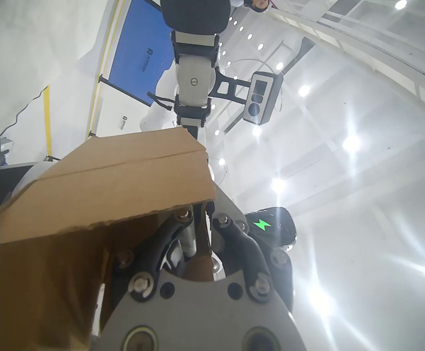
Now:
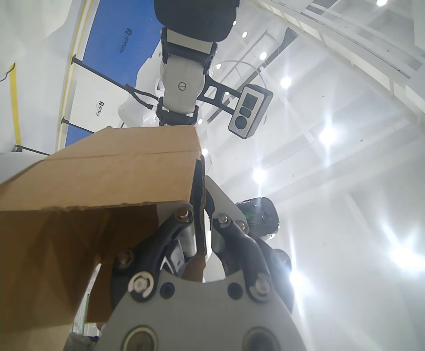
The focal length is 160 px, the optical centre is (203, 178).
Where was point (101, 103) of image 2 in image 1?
[125, 118]
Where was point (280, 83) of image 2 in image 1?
[298, 92]
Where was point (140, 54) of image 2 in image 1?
[160, 71]
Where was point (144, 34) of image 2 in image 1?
[164, 53]
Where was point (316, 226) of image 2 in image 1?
[342, 241]
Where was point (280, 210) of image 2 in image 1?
[301, 222]
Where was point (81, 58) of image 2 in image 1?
[107, 77]
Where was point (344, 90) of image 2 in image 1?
[366, 96]
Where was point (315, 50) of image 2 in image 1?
[333, 58]
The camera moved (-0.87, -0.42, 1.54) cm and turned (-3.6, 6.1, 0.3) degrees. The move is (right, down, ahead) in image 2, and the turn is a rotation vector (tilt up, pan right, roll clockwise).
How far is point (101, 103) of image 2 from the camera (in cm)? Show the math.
Match in image 1: (125, 118)
Lens distortion: small
With the camera's turn undone = (125, 118) rotated by (3.6, -6.1, -0.3) degrees = (100, 103)
Disparity in x = 100 - 101 = -1 px, too small to triangulate
Depth by eye ≈ 294.5 cm
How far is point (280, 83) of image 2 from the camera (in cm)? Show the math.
Match in image 1: (298, 92)
Lens distortion: small
With the camera's turn undone = (298, 92) rotated by (3.6, -6.1, -0.3) degrees = (279, 83)
Disparity in x = 279 - 280 = -1 px, too small to triangulate
Depth by eye ≈ 426.0 cm
